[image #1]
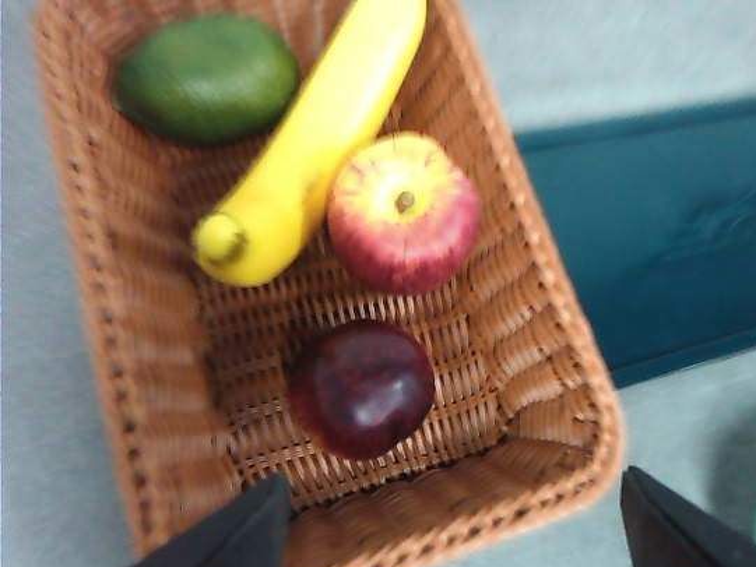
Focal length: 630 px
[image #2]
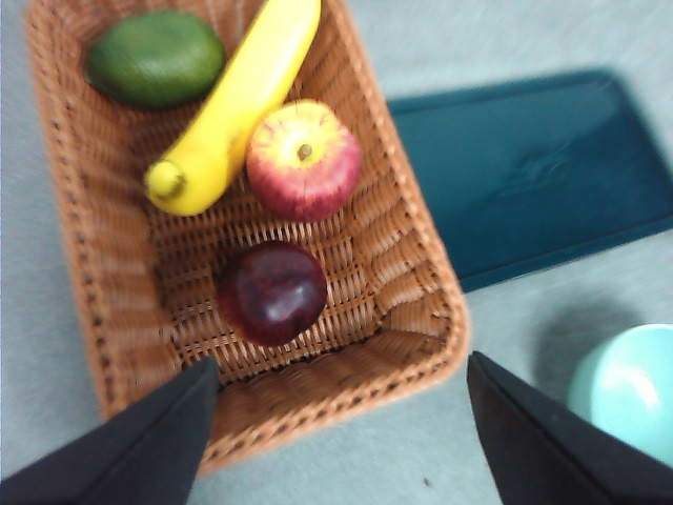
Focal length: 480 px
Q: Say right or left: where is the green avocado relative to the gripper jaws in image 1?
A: left
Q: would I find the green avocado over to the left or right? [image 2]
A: left
